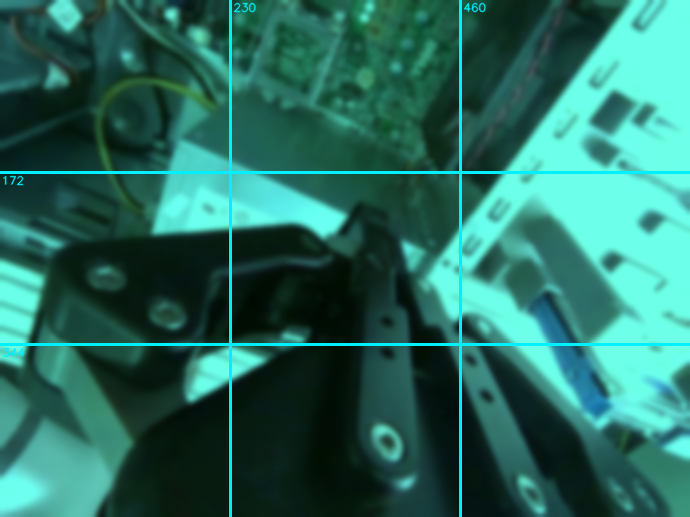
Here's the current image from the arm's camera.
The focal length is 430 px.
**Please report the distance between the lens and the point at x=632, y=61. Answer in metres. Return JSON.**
{"result_m": 0.160}

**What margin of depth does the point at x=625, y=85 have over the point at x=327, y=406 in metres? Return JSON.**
{"result_m": 0.214}

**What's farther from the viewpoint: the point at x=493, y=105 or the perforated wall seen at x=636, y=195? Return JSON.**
{"result": "perforated wall seen at x=636, y=195"}

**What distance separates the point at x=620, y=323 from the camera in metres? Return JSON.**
{"result_m": 0.262}

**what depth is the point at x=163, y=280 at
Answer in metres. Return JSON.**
{"result_m": 0.078}

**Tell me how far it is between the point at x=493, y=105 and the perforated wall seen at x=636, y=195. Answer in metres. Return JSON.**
{"result_m": 0.260}

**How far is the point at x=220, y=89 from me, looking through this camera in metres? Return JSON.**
{"result_m": 0.327}

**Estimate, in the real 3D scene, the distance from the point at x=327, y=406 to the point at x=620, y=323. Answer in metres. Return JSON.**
{"result_m": 0.256}

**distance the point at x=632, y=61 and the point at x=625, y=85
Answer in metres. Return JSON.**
{"result_m": 0.161}

